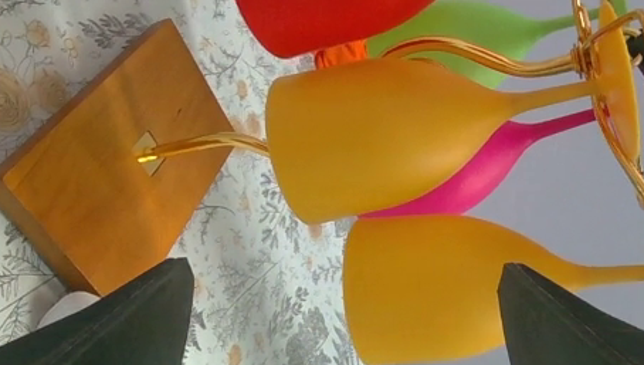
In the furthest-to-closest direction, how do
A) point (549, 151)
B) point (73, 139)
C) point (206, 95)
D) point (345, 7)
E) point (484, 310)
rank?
point (549, 151) > point (206, 95) > point (73, 139) > point (484, 310) > point (345, 7)

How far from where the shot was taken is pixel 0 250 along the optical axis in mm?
352

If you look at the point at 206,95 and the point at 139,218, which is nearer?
the point at 139,218

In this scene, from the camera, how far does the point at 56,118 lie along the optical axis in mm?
385

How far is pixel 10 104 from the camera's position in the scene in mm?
374

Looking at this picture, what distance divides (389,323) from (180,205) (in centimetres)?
22.4

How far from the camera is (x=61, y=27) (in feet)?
1.386

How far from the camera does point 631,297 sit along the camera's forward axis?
31.56 inches

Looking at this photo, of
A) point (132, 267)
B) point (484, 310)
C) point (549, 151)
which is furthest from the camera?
point (549, 151)

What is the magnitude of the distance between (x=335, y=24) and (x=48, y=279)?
23.5cm

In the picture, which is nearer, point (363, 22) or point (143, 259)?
point (363, 22)

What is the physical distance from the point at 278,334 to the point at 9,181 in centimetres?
34.6

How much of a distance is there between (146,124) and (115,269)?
11.1 centimetres

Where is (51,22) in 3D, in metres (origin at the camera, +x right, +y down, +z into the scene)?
(-0.178, -0.106, 0.415)

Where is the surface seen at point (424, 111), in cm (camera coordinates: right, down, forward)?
(5.0, -3.4, 29.6)

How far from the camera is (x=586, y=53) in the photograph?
28.9 centimetres

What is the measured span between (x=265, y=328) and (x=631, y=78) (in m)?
0.432

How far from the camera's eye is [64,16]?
42.6cm

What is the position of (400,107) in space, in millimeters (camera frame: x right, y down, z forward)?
(39, -36, 297)

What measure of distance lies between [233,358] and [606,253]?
539 millimetres

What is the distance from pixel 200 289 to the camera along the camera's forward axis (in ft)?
1.694

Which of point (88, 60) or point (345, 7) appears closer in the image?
point (345, 7)

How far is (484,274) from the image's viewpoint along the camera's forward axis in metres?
0.305
